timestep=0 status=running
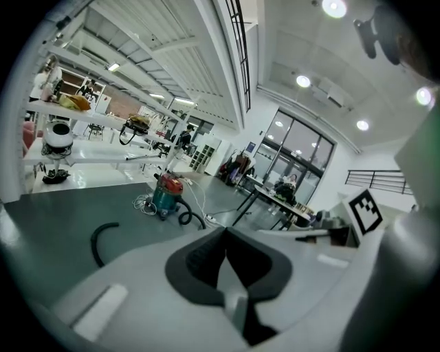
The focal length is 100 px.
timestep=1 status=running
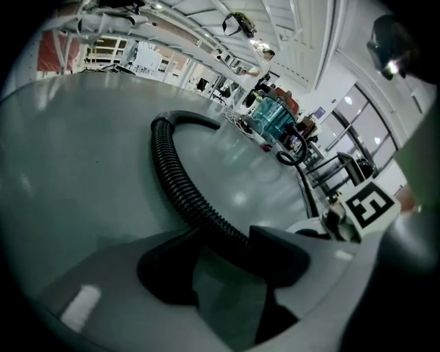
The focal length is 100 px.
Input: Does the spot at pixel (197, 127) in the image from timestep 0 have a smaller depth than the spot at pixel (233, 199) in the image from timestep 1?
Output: No.
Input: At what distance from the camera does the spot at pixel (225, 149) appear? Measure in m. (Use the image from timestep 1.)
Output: 0.40m.
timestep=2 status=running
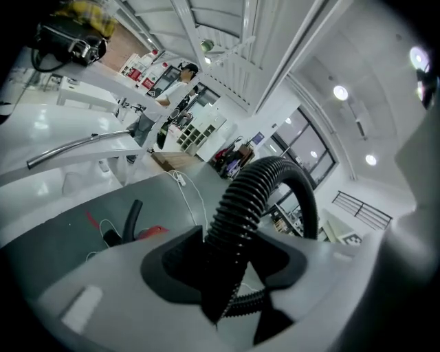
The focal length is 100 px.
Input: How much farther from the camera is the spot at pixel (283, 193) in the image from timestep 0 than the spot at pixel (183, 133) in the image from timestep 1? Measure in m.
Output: 1.36m.
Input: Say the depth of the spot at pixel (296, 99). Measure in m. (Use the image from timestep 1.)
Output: 2.90m.
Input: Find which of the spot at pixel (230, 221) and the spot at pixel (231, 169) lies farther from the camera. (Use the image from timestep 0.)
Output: The spot at pixel (231, 169).
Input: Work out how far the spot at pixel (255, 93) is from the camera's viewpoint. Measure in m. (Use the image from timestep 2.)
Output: 2.11m.
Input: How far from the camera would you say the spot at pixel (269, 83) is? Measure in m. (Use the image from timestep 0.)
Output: 3.63m.
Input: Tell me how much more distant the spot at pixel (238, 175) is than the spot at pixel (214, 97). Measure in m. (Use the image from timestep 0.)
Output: 1.41m.
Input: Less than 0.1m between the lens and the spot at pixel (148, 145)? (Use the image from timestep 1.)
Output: No.
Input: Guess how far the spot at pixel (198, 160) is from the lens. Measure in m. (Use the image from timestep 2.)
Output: 3.25m.
